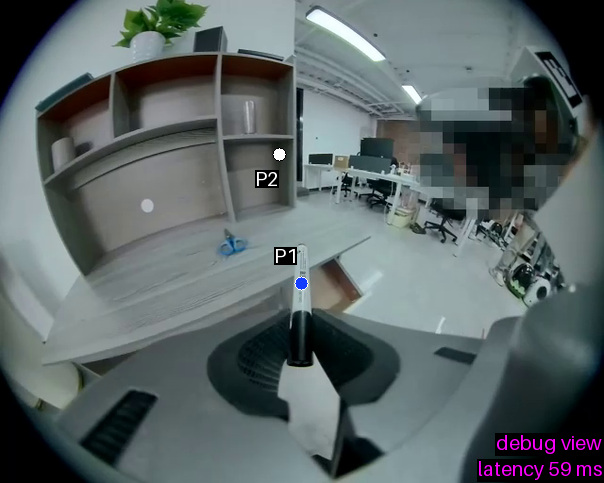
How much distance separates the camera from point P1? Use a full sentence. The camera is separated from point P1 by 13.4 centimetres.
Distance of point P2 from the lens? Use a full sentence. From the viewpoint of this photo, point P2 is 53.7 centimetres away.
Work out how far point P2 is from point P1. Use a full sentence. Measured point to point, point P2 and point P1 are 57.9 centimetres apart.
